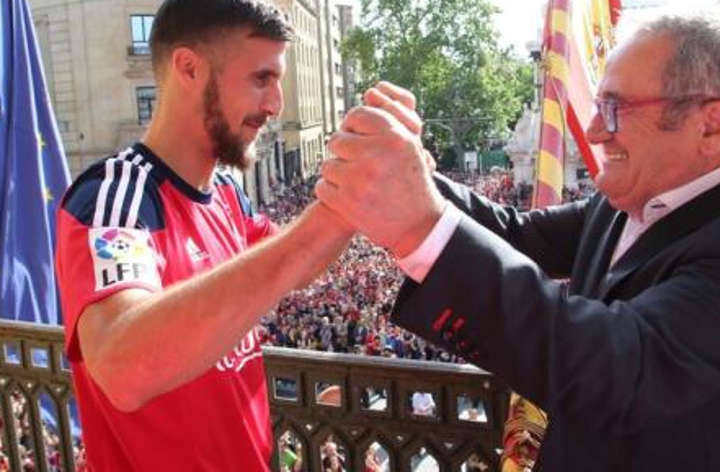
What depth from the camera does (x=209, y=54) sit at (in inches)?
82.8

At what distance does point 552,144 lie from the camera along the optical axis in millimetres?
2920

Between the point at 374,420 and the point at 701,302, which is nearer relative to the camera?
the point at 701,302

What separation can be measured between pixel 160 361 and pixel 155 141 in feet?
2.76

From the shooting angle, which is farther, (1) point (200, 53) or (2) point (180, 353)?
(1) point (200, 53)

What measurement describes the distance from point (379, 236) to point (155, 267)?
617mm

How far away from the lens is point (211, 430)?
2022mm

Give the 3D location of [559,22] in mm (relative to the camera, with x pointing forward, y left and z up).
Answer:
(3036, -801, 860)

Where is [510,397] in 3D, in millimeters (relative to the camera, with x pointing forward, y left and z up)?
(2279, -447, -479)

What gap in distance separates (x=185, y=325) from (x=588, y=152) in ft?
6.19

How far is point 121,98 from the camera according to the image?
31283mm

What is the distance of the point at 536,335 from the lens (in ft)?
4.34

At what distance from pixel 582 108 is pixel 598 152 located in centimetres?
104

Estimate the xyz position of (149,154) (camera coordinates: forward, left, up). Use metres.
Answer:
(2.07, 0.56, 0.22)

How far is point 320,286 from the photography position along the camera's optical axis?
62.6 ft

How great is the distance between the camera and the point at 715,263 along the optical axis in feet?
4.59

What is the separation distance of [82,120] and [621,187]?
106ft

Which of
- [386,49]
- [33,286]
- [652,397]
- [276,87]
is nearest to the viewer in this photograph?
[652,397]

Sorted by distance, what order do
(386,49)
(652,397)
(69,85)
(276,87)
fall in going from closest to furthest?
(652,397) < (276,87) < (69,85) < (386,49)

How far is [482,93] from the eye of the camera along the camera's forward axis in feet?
146

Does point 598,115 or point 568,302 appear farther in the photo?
point 598,115

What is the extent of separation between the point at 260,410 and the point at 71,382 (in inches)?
46.5

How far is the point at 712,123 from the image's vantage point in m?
1.66
